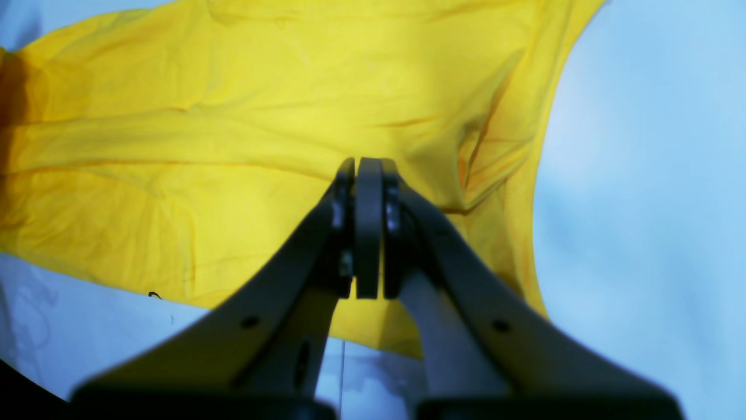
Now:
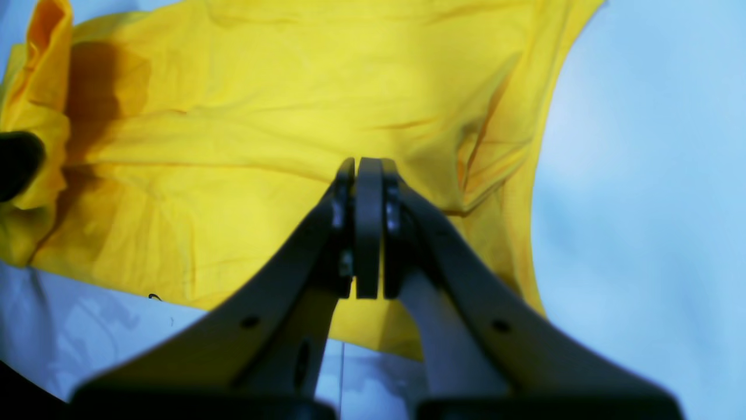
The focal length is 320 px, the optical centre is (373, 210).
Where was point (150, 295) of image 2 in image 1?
[150, 293]
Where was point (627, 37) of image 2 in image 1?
[630, 34]
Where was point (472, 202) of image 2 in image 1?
[473, 200]
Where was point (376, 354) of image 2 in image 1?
[377, 353]
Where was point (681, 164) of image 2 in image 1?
[683, 163]
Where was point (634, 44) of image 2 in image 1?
[637, 42]
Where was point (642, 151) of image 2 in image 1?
[644, 150]
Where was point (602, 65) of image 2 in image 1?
[605, 63]
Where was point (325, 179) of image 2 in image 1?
[326, 178]
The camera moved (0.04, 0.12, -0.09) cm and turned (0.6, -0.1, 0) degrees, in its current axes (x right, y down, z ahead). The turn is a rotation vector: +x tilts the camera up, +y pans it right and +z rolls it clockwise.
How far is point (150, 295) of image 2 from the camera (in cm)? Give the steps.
Match in image 1: (150, 293)
Lens distortion: small
Without the rotation = (150, 293) rotated by (-0.6, 0.1, 0) degrees = (150, 296)
Parallax in y = 296 - 295 = 1 px, too small to triangulate
Depth by eye: about 24.5 cm
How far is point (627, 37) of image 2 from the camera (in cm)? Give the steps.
Match in image 1: (630, 34)
Lens distortion: small
Without the rotation = (630, 34) rotated by (-0.6, 0.1, 0) degrees = (629, 38)
Parallax in x = 629 - 627 = 2 px, too small to triangulate
Depth by eye: about 16.4 cm
